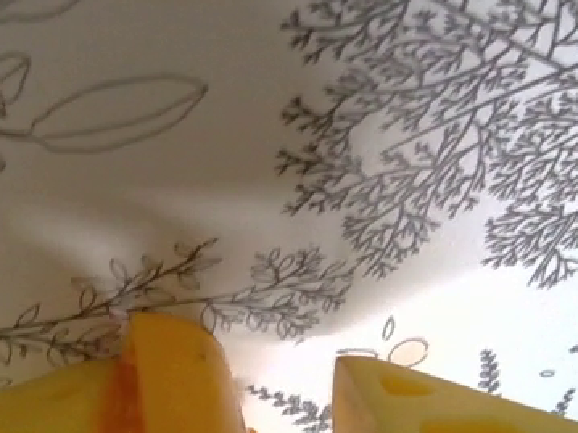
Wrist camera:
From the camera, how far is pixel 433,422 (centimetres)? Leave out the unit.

8

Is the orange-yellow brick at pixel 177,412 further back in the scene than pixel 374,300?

No

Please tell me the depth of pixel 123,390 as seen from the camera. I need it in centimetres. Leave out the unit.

9

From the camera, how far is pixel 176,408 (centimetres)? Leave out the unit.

8

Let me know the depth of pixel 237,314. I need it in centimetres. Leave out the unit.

10

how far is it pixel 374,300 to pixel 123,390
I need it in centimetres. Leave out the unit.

4

